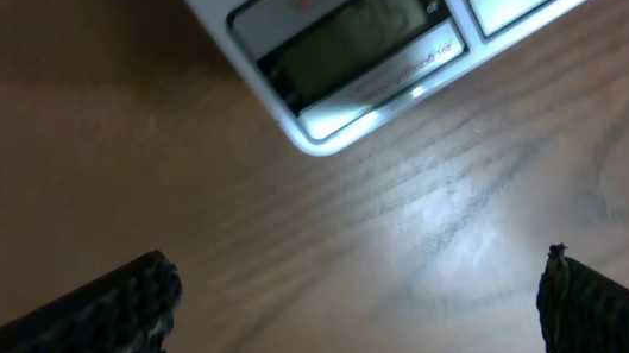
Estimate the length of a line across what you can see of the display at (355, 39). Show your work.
Real size ≈ 2.0 cm
Opposite edges: (338, 14), (371, 63)
Size in the image = √((371 - 338)² + (63 - 14)²) = 59 px
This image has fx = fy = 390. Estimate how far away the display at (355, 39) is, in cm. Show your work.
Depth = focal length × real size / size in the image = 390 × 2.0 / 59 = 13.2 cm
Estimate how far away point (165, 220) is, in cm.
17.0
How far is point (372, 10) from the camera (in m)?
0.131
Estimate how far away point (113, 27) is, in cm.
14.6
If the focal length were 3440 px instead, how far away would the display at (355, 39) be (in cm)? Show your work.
Depth = focal length × real size / size in the image = 3440 × 2.0 / 59 = 116.6 cm
